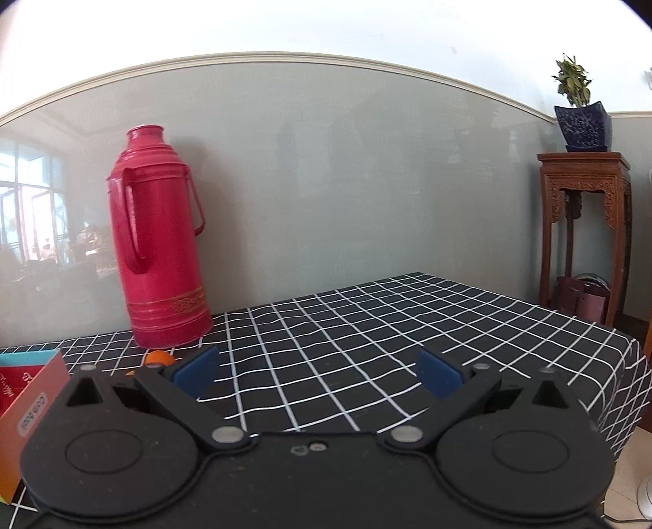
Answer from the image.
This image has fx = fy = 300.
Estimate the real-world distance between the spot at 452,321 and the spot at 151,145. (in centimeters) approximately 53.7 centimeters
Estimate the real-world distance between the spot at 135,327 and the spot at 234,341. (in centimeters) approximately 17.4 centimeters
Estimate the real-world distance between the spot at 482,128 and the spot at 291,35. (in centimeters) approximately 62.2 centimeters
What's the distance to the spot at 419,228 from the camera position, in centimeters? approximately 72.8 centimeters
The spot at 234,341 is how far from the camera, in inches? approximately 17.3 inches
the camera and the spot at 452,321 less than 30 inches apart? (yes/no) yes
